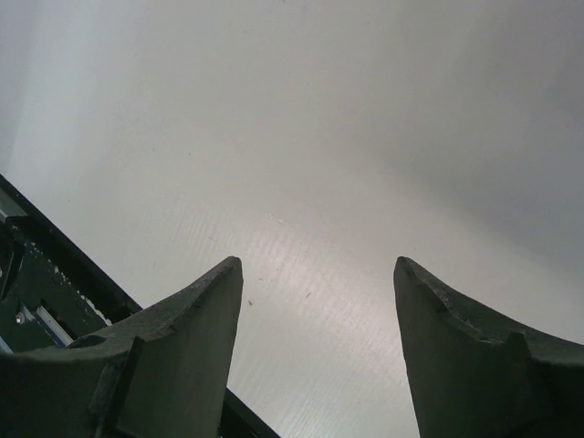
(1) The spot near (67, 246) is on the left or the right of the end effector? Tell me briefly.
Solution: Left, that's it.
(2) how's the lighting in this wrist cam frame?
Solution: dim, with soft shadow at right
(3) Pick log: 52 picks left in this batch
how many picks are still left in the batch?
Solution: There are 52 picks left in the batch.
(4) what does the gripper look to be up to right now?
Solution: hovering open, holding nothing
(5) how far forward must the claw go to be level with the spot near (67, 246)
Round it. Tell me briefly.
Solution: 5 inches from the fingertips.
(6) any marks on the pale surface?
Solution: a few small dark specks
